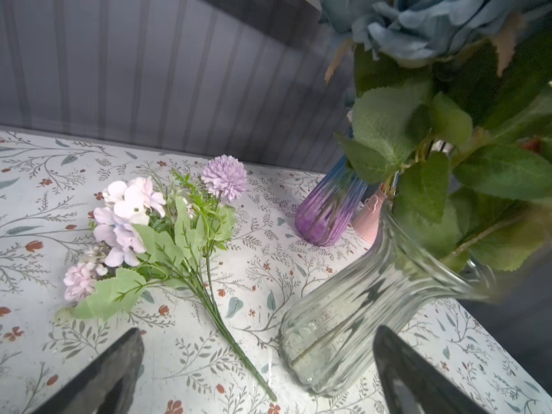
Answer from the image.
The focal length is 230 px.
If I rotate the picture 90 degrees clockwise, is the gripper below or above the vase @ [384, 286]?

above

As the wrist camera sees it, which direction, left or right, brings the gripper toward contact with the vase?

right

